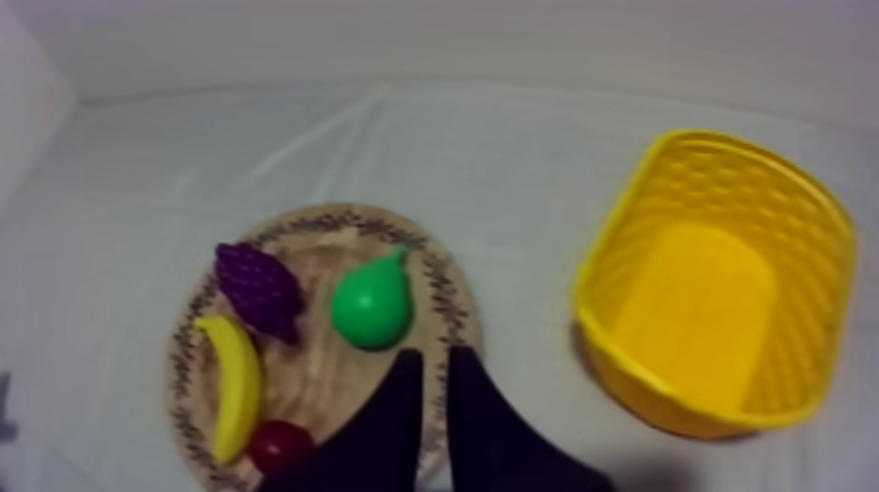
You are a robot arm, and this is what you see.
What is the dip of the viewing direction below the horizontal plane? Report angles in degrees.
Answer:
56
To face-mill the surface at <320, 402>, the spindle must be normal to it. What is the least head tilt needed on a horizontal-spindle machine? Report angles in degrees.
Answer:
88
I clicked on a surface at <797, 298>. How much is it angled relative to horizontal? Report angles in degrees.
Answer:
72
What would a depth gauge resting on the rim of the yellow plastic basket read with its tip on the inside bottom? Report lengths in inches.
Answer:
4.2
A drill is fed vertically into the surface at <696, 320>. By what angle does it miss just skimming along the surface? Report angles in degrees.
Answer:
89
